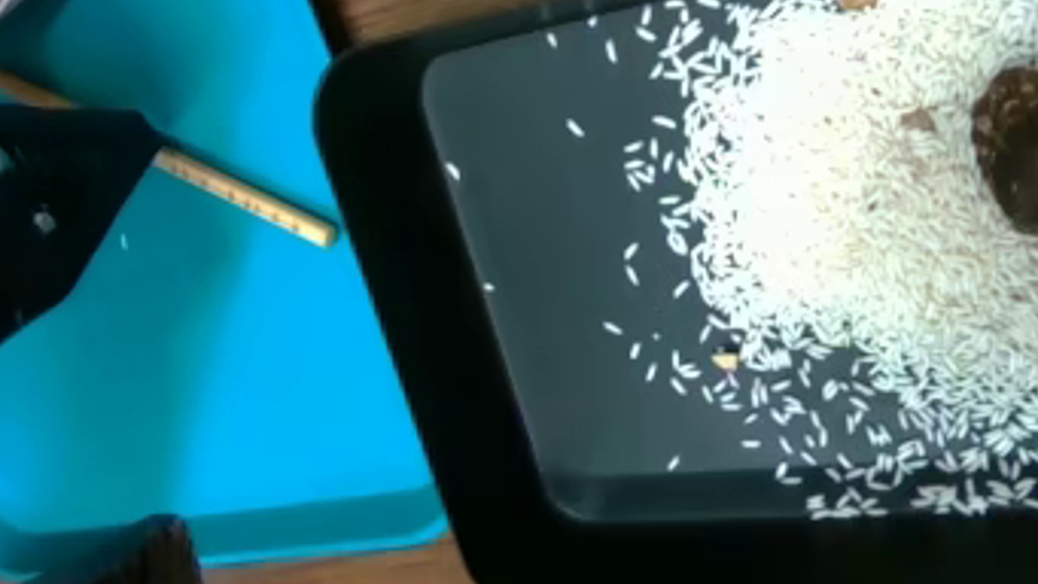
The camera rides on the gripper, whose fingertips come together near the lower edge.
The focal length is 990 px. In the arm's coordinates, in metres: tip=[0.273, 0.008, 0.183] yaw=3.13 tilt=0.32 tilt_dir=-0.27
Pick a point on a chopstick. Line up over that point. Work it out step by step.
Chopstick: at (272, 211)
Where the gripper would land: (862, 115)
Gap right in the picture ~ -0.193 m
Gap up in the picture ~ -0.050 m
Picture right, in the arm's axes = (cos(yaw), sin(yaw)) = (cos(3.13), sin(3.13)) = (-1.000, 0.012)
Picture up, in the arm's axes = (-sin(yaw), cos(yaw)) = (-0.012, -1.000)
Move = gap right * picture right + gap up * picture up = -0.193 * (-1.000, 0.012) + (-0.050) * (-0.012, -1.000) = (0.194, 0.048) m
New position = tip + move = (0.273, 0.008) + (0.194, 0.048) = (0.467, 0.056) m
Length of the move = sqrt(0.194**2 + 0.048**2) = 0.200 m
Already lined up (within 0.02 m)? 0.200 >= 0.02, so no
